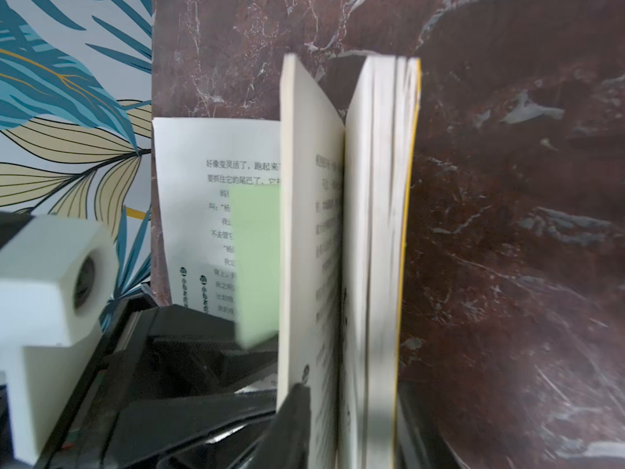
**Nearer to camera: the spot at pixel (x=400, y=454), or the spot at pixel (x=46, y=434)? Use a full sentence.**
Weighing the spot at pixel (x=400, y=454) against the spot at pixel (x=46, y=434) for camera distance, the nearer is the spot at pixel (x=400, y=454).

**Can you tell how far the spot at pixel (x=30, y=300) is from the camera in centimetres? Use a full sentence.**
The spot at pixel (x=30, y=300) is at a depth of 9.9 cm.

**Give me the range from the camera to the spot at pixel (x=599, y=353). (Unit: centimetres) Use a full sentence.**
From the look of it, the spot at pixel (x=599, y=353) is 11.9 cm from the camera.

**Compare the spot at pixel (x=172, y=367) with the spot at pixel (x=575, y=27): which one is closer to the camera? Use a full sentence.**
Weighing the spot at pixel (x=172, y=367) against the spot at pixel (x=575, y=27) for camera distance, the nearer is the spot at pixel (x=575, y=27).

**Give the depth of the spot at pixel (x=468, y=211) relative to the camera. (Unit: centimetres) Use a full sentence.**
The camera sees the spot at pixel (x=468, y=211) at a depth of 16.0 cm.

**Estimate the distance that separates the spot at pixel (x=46, y=434) and the spot at pixel (x=172, y=367). (Unit: centimetres) Use a full sentence.**
Measured in 3D, the distance from the spot at pixel (x=46, y=434) to the spot at pixel (x=172, y=367) is 5.1 cm.

